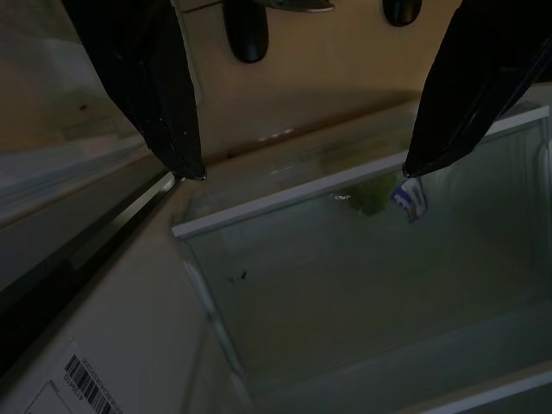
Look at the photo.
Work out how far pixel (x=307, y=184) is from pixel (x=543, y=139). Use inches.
Approx. 10.5 inches.
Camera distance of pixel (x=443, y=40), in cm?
Approx. 8.4 centimetres.
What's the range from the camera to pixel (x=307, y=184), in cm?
Approx. 36.6 centimetres.
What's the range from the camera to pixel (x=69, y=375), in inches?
Approx. 6.0 inches.
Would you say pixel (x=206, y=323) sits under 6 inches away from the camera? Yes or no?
No.
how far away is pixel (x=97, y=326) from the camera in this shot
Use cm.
Approx. 18.3 centimetres.
